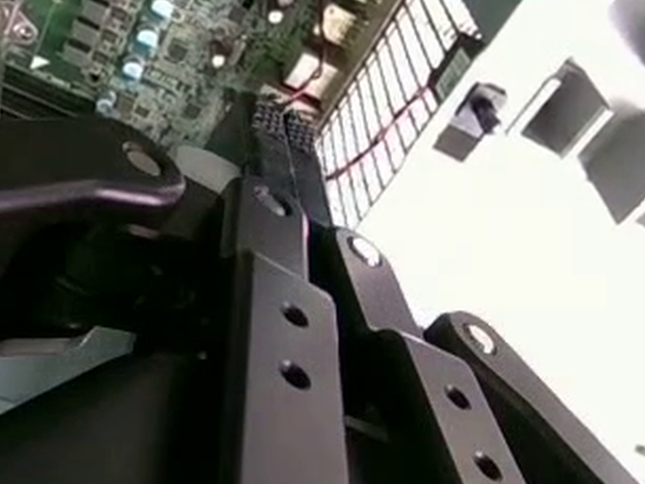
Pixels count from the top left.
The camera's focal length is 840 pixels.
How far into the scene is point [578, 351], counting from the camera? Use inches.
Answer:
18.9
How much larger is the depth of point [572, 134] than that of point [377, 239]? Use inches.
Answer:
5.4
farther from camera: point [250, 470] or point [464, 375]?
Answer:
point [464, 375]
Given 9 in, is point [77, 5] nearer the camera than that? Answer yes or no.
Answer:
No
